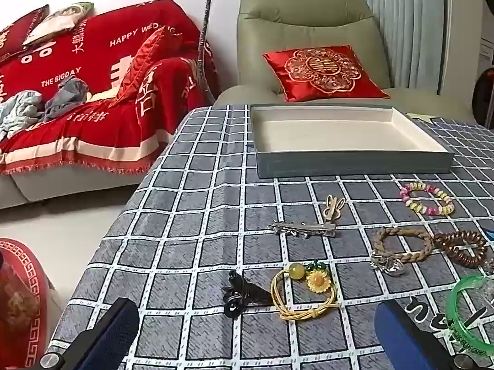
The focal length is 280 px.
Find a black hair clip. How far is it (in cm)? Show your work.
Pixel: (243, 293)
Edges: (231, 318), (253, 283)
Span in the image = √((253 - 231)² + (318 - 283)²) = 41 px
Real span ≈ 3.0 cm
Depth = focal length · real span / span in the image = 280 · 3.0 / 41 = 20.5 cm
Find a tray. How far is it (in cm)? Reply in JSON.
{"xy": [299, 141], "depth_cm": 41.8}
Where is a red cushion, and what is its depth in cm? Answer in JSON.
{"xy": [317, 72], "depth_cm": 96.7}
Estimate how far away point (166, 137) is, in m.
0.972
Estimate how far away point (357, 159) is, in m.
0.328
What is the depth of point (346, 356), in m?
0.166
